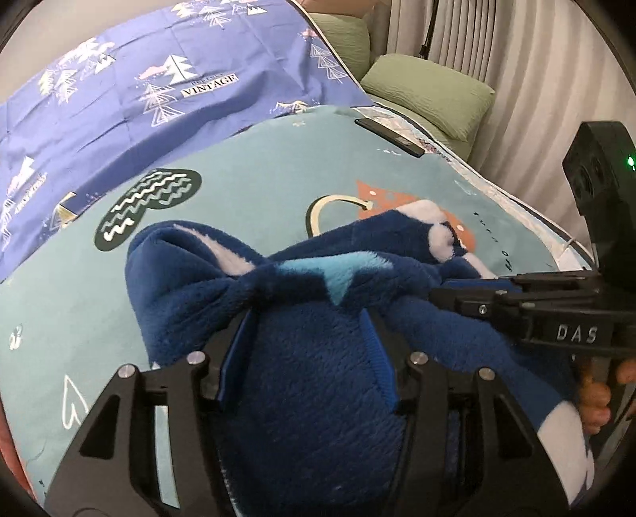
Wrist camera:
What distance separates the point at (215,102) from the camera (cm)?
48.9
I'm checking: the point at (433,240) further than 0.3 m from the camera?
no
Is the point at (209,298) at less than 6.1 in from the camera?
yes
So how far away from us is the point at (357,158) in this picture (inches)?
12.1
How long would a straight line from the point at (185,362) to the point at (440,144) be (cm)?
77.7
